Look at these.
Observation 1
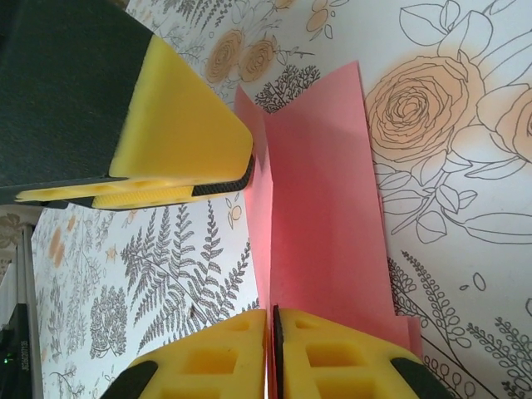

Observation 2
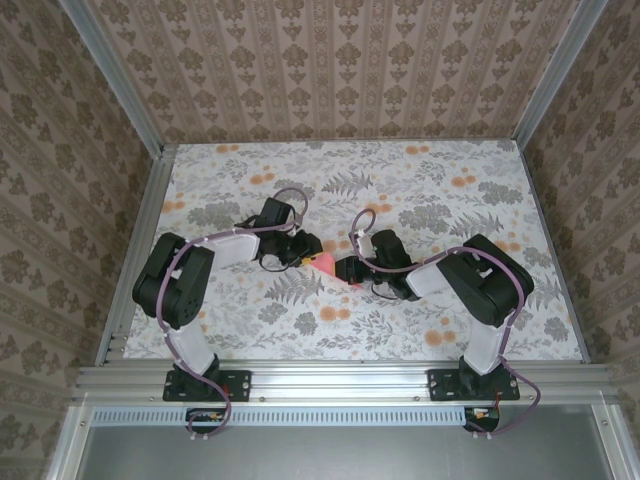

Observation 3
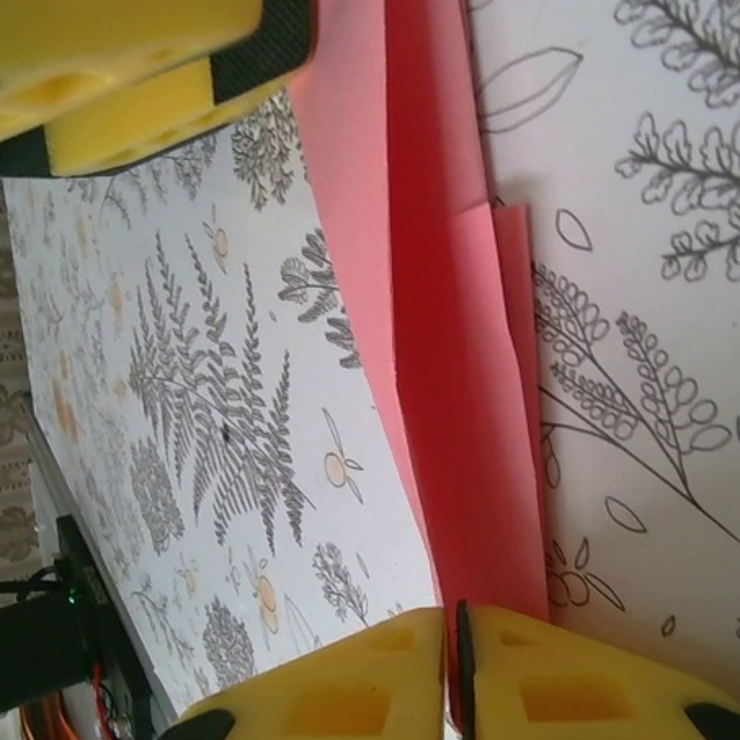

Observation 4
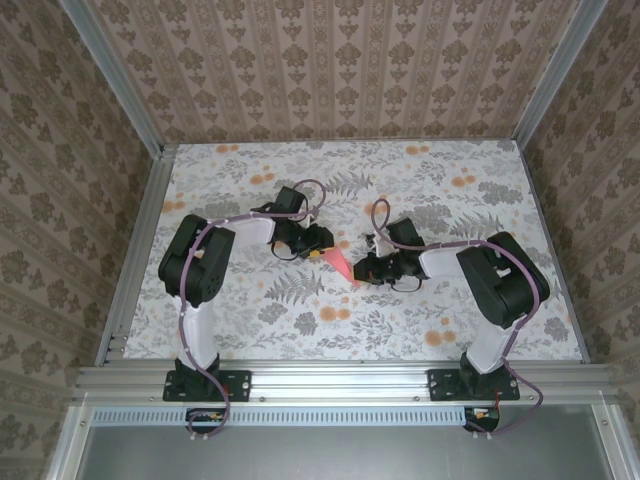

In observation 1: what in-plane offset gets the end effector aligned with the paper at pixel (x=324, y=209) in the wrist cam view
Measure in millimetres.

20 millimetres right and 16 millimetres up should do it.

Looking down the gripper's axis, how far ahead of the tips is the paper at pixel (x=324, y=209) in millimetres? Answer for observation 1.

Around 41 millimetres to go.

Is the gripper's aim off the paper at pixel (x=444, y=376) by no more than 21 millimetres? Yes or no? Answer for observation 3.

no

